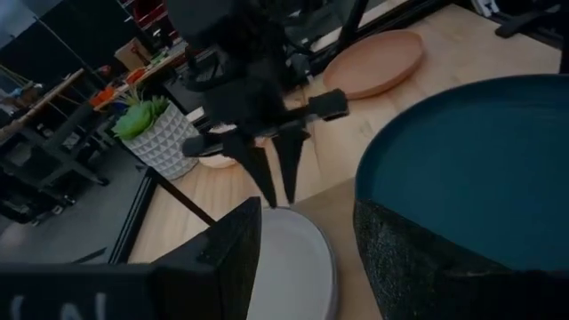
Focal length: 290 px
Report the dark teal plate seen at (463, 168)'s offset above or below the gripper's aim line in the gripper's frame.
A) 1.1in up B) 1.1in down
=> B
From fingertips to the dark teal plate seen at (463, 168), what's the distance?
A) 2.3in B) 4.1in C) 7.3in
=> C
